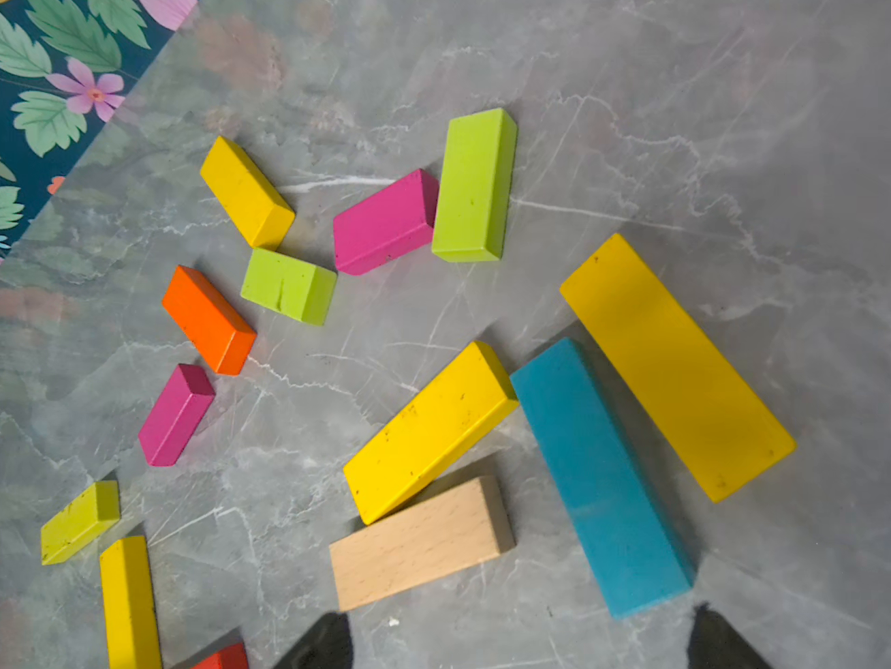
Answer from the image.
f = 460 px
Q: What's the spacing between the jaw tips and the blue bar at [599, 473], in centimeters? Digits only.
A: 7.7
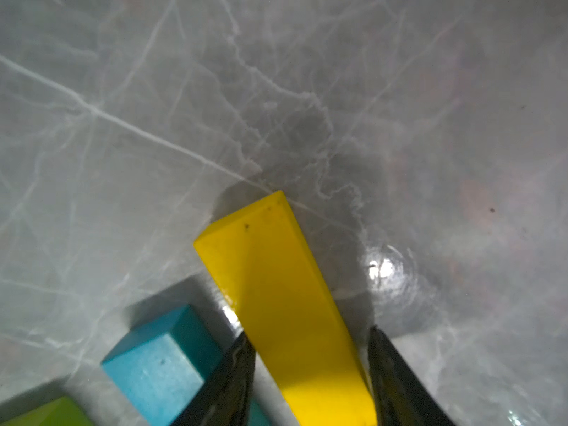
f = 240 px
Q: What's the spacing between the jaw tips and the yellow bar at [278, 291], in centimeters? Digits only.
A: 3.4
